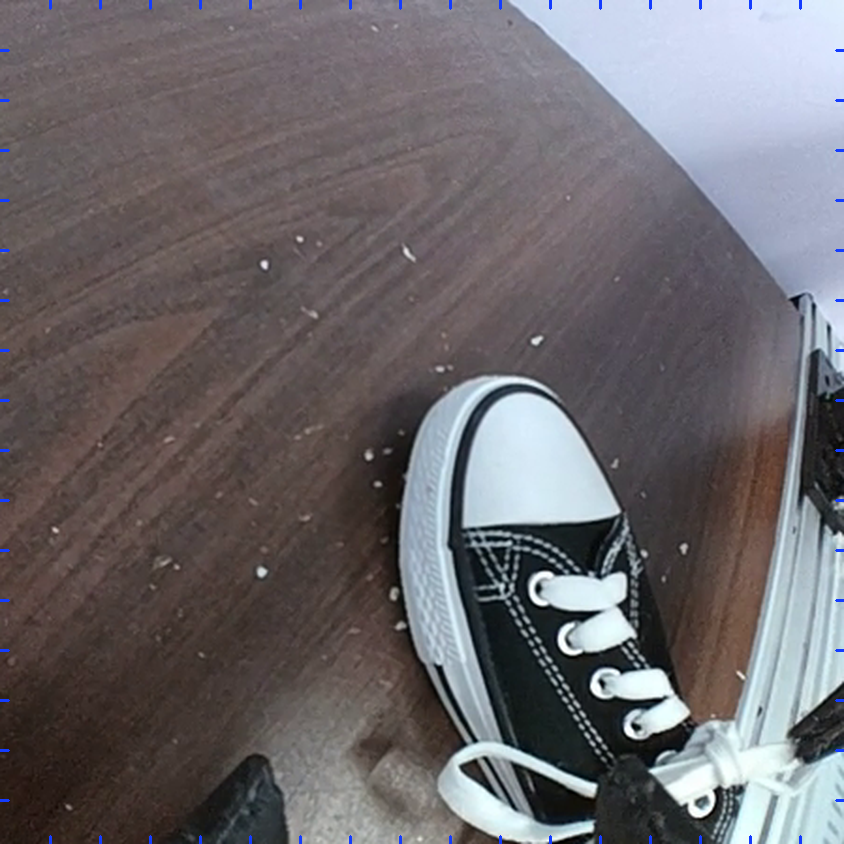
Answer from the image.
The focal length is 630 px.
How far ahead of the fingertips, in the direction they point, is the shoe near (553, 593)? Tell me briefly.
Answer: 7.6 centimetres.
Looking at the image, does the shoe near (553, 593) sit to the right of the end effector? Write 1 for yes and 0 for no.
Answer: 1
